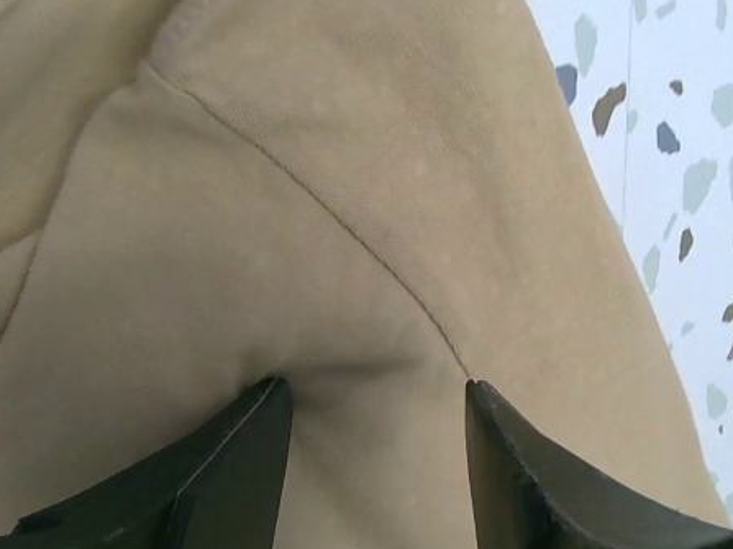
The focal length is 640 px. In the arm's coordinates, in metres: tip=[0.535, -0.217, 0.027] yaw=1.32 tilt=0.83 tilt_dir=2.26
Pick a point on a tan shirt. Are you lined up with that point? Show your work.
Tan shirt: pixel (240, 135)
Going straight down, the gripper lands at: (354, 377)
Error right in the image ≈ -0.026 m
Error up in the image ≈ 0.057 m
Image right, in the arm's axes = (cos(yaw), sin(yaw)) = (cos(1.32), sin(1.32)) = (0.248, 0.969)
Image up, in the arm's axes = (-sin(yaw), cos(yaw)) = (-0.969, 0.248)
Move = error right × image right + error up × image up = -0.026 × (0.248, 0.969) + 0.057 × (-0.969, 0.248) = (-0.062, -0.011) m
New position = tip + move = (0.535, -0.217) + (-0.062, -0.011) = (0.473, -0.228) m
Length of the move = √((-0.062)² + (-0.011)²) = 0.063 m
Lined up (within 0.02 m)? 0.063 ≥ 0.02, so no
